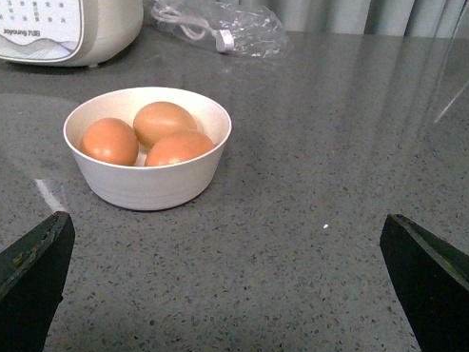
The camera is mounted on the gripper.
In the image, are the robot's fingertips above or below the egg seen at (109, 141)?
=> In the image, the robot's fingertips are below the egg seen at (109, 141).
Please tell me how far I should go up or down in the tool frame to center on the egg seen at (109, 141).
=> The up/down offset of the egg seen at (109, 141) from the tool axis, in gripper coordinates, is 6.2 cm down.
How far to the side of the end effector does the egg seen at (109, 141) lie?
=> To be in line with the egg seen at (109, 141), the fingertips should slide 6.3 cm left.
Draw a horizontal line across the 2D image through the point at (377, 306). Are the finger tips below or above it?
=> In the 2D image, the finger tips are above the point at (377, 306).
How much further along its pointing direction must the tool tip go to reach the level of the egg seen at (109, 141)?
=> The along-axis distance from the fingertips to the egg seen at (109, 141) works out to 14.8 cm.
